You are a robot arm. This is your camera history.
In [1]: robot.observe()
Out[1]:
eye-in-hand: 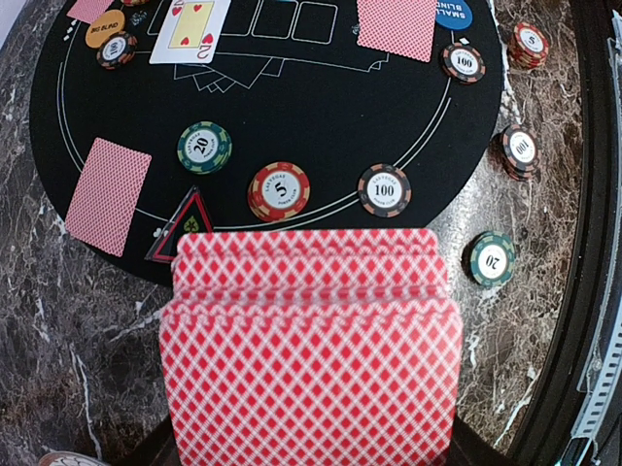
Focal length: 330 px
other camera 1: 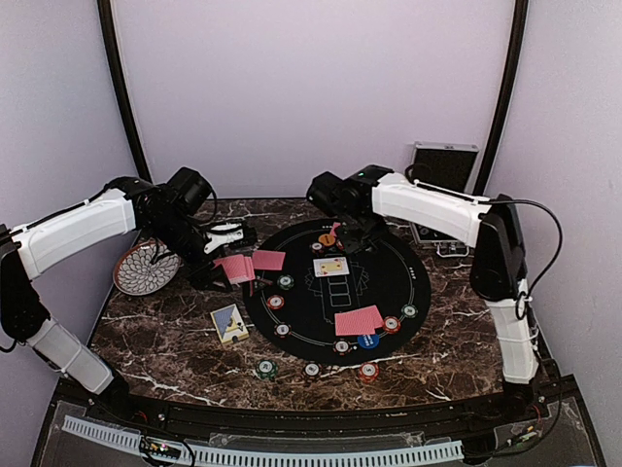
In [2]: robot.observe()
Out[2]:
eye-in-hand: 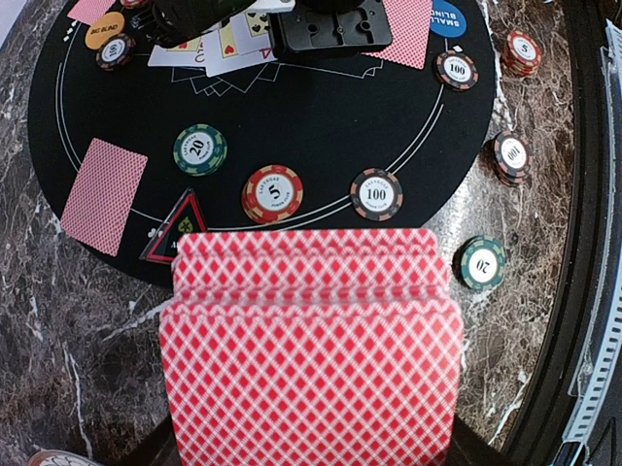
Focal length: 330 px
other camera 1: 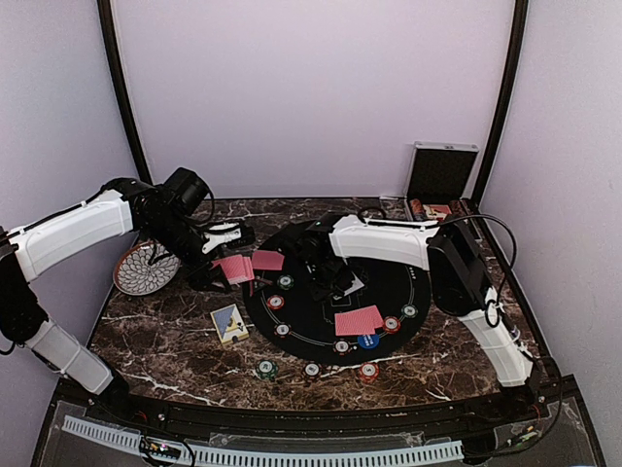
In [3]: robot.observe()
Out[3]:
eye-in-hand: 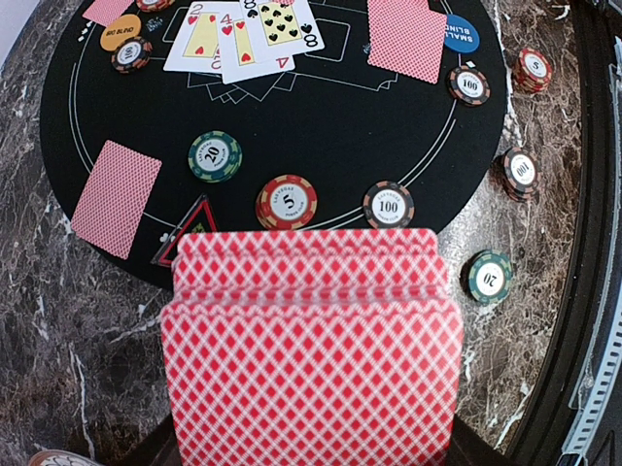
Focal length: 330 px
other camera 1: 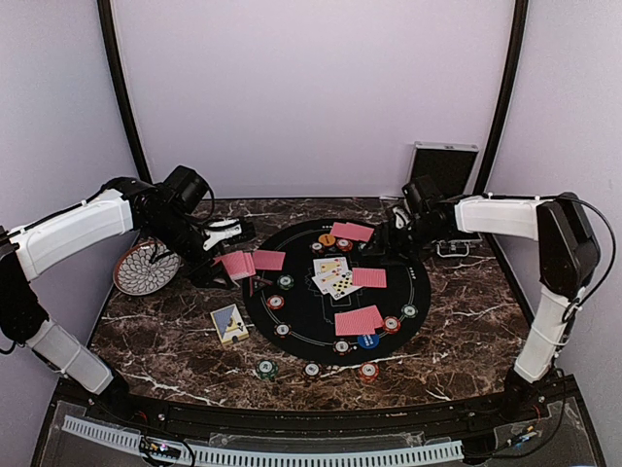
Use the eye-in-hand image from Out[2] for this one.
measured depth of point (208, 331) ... 63 mm
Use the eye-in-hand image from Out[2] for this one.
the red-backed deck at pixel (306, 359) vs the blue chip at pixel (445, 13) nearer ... The red-backed deck
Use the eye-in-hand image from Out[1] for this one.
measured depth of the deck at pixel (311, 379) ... 62 mm
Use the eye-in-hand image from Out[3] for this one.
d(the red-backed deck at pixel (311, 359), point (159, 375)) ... 241 mm
